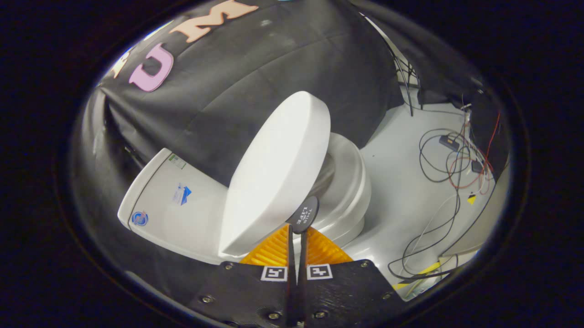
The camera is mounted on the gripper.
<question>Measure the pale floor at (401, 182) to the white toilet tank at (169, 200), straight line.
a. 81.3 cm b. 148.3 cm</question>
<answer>a. 81.3 cm</answer>
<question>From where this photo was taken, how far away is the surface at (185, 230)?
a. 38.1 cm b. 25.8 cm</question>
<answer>b. 25.8 cm</answer>
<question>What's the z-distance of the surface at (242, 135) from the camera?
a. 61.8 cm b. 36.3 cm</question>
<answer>a. 61.8 cm</answer>
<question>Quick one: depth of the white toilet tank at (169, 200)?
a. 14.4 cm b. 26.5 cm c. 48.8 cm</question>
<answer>b. 26.5 cm</answer>
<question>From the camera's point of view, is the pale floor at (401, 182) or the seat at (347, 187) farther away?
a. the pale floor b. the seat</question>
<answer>a. the pale floor</answer>
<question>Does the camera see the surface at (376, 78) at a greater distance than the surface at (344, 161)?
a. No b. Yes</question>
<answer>b. Yes</answer>
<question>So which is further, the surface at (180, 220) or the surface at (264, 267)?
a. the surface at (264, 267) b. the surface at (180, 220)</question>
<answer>b. the surface at (180, 220)</answer>
